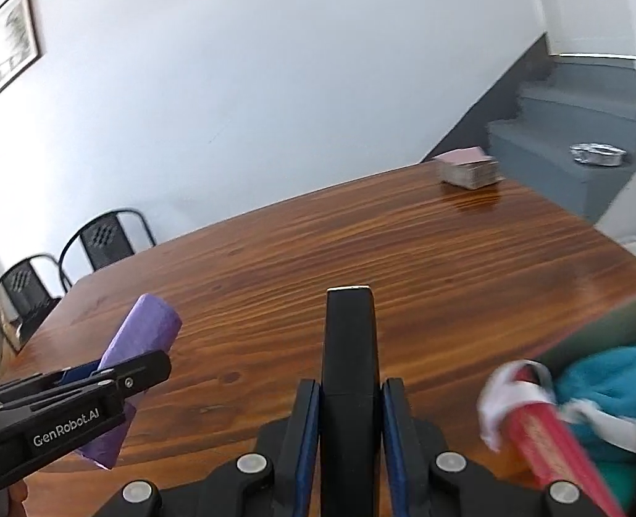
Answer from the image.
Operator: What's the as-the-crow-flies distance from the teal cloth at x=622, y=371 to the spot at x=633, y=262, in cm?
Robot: roughly 22.6 cm
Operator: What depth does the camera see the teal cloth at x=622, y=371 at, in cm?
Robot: roughly 14.4 cm
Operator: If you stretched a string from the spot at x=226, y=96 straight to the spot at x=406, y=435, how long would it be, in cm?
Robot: roughly 195.6 cm
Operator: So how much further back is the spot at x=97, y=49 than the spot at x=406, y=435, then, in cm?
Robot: roughly 153.5 cm
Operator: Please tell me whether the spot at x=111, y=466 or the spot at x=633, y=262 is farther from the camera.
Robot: the spot at x=633, y=262
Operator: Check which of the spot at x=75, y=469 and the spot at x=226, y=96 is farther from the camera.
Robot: the spot at x=226, y=96
